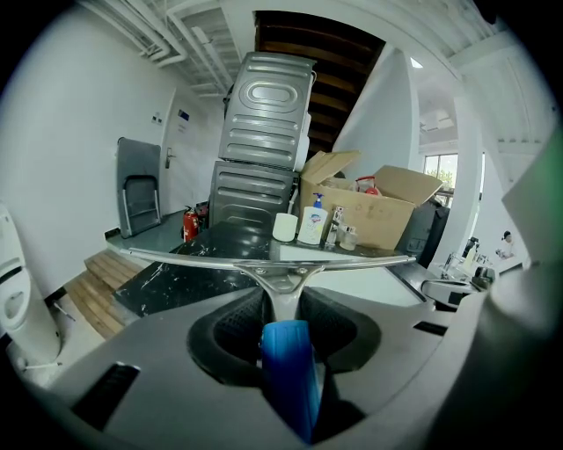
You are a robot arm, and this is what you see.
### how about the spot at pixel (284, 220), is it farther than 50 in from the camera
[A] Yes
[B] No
[B] No

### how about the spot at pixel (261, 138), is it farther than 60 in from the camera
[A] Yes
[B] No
[B] No

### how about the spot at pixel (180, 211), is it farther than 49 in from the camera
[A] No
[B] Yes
[B] Yes

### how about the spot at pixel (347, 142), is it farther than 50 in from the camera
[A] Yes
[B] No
[A] Yes

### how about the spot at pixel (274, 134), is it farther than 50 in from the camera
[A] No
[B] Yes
[A] No

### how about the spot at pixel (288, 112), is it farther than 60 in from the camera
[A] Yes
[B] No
[B] No

